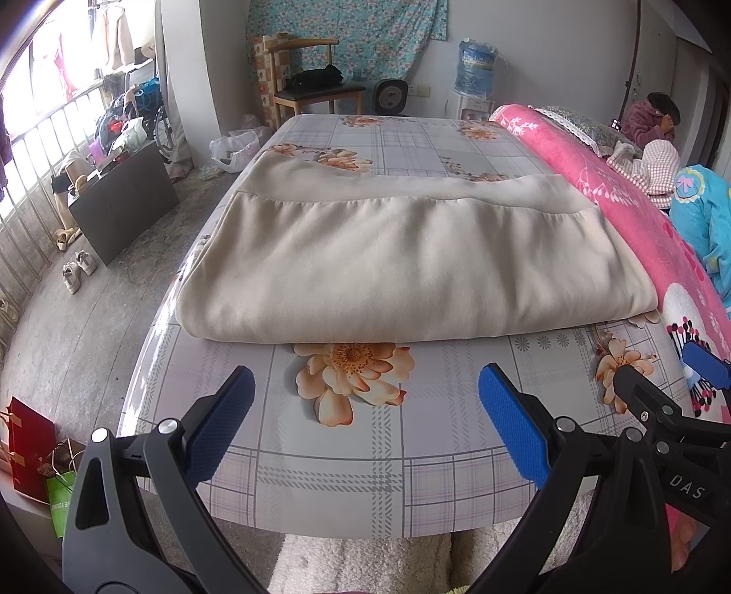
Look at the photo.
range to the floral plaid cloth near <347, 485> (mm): 152
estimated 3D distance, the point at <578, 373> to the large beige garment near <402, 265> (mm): 193
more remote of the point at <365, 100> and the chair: point at <365, 100>
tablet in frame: no
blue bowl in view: no
